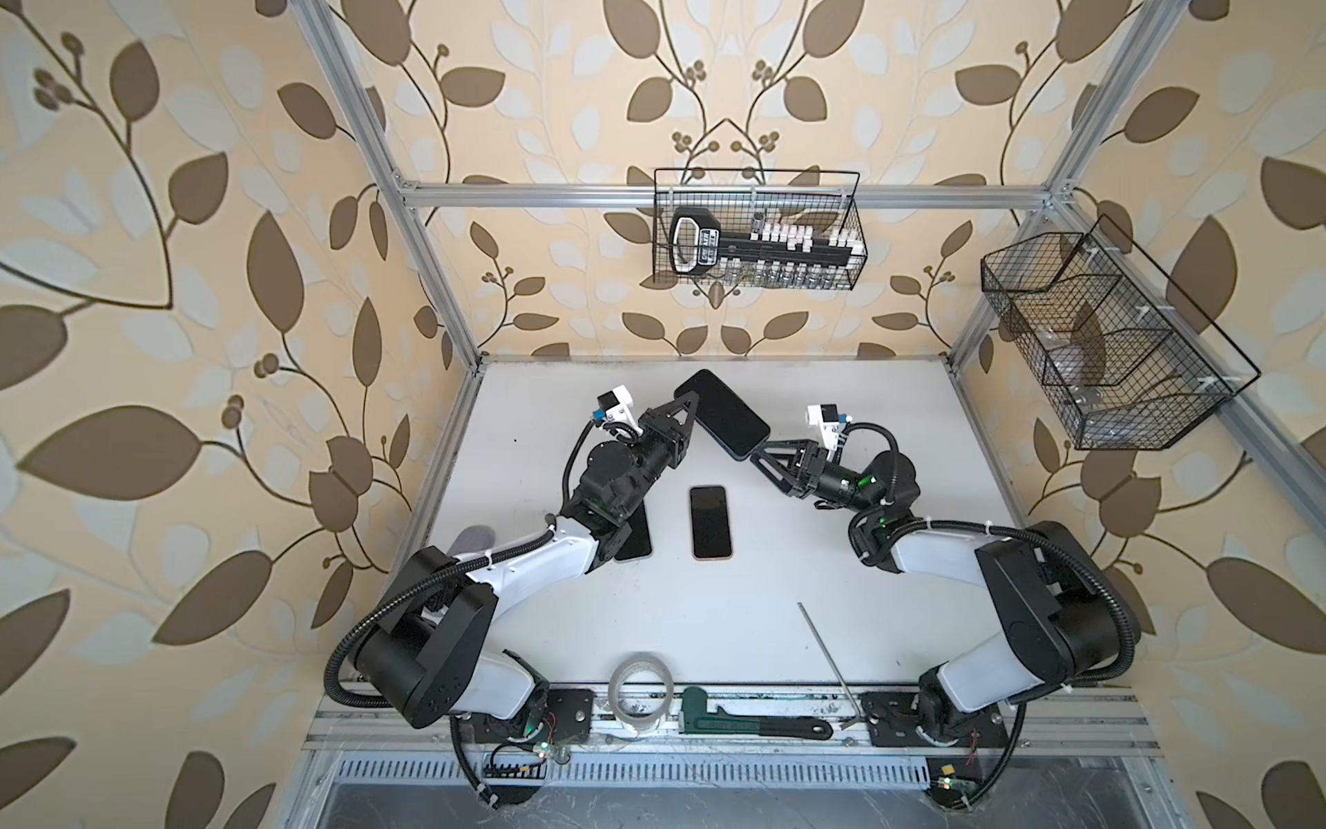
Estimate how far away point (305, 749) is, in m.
0.73
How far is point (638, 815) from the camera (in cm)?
68.3
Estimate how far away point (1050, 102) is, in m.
0.82
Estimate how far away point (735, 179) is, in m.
0.92
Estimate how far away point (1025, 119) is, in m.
0.84
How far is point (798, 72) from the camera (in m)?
0.79
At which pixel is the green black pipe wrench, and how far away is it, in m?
(695, 717), 0.740 m
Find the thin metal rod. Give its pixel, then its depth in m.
(824, 651), 0.812 m
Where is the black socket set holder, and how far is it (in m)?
(784, 251), 0.835 m
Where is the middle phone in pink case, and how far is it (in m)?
(711, 523), 0.947 m
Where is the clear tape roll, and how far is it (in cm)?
(642, 660), 77.4 cm
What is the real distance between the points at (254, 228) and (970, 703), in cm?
106.7
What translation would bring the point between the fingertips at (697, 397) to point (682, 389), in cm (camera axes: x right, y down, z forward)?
-2.3, -1.3, 0.0
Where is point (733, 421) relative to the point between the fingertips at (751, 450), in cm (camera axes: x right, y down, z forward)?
-3.1, -4.4, -2.1
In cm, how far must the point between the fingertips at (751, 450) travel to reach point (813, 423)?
10.3
